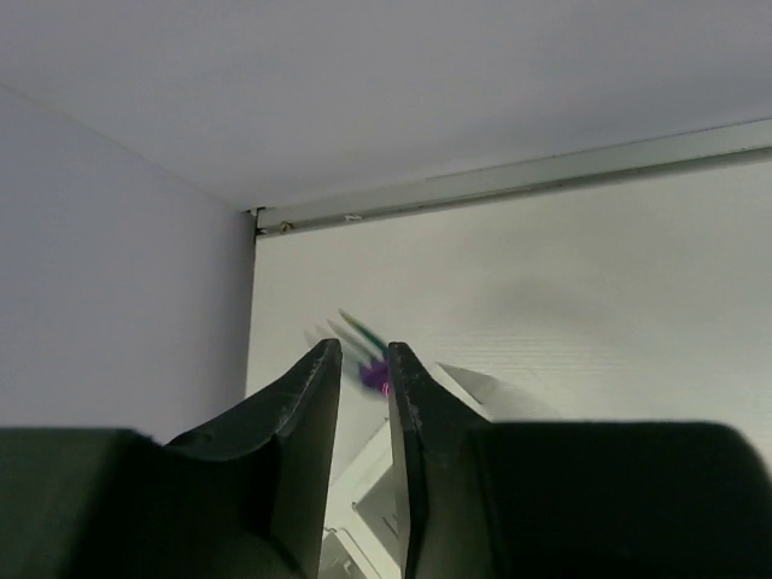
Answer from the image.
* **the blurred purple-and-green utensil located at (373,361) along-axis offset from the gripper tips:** 5.2 inches
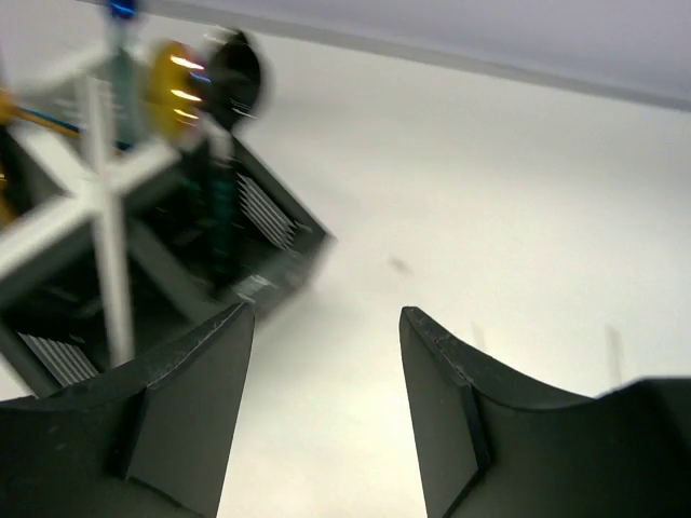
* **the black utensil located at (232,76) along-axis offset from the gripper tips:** 5.4 inches
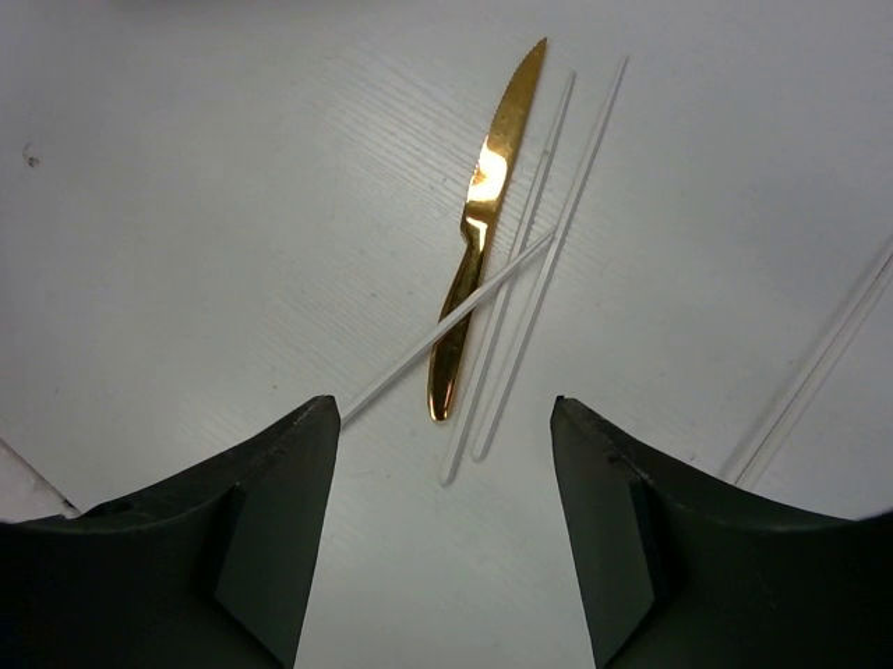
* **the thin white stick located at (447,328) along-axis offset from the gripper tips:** 4.2 inches
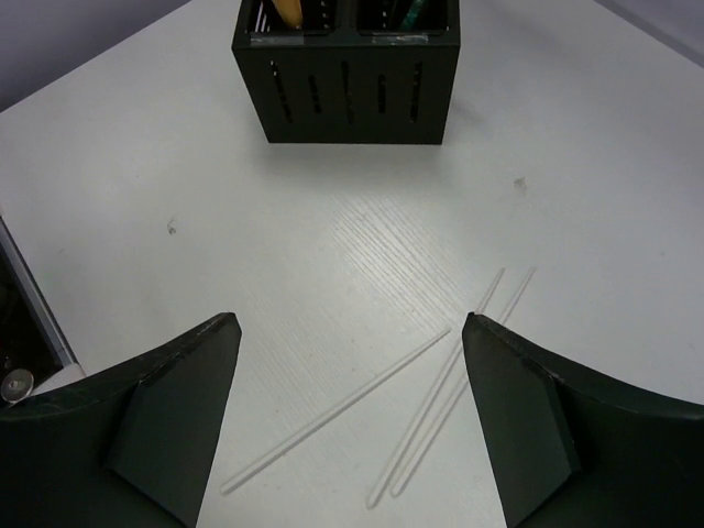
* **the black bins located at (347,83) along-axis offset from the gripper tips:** 11.5 inches
